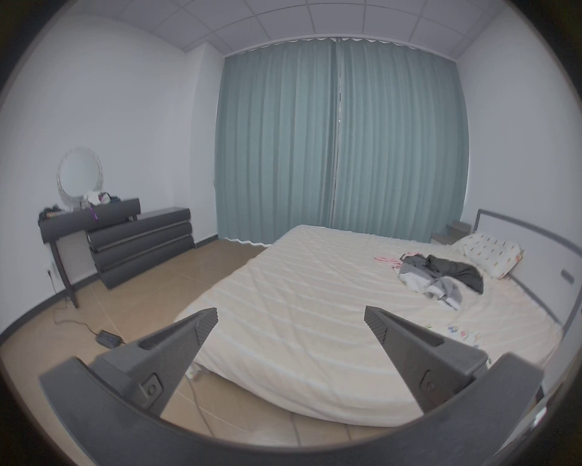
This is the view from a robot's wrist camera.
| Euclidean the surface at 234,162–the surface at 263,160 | 0.42 metres |
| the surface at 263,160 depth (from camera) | 1.85 metres |
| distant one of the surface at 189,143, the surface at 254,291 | the surface at 189,143 |
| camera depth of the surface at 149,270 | 1.33 metres |
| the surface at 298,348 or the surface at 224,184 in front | the surface at 298,348 |
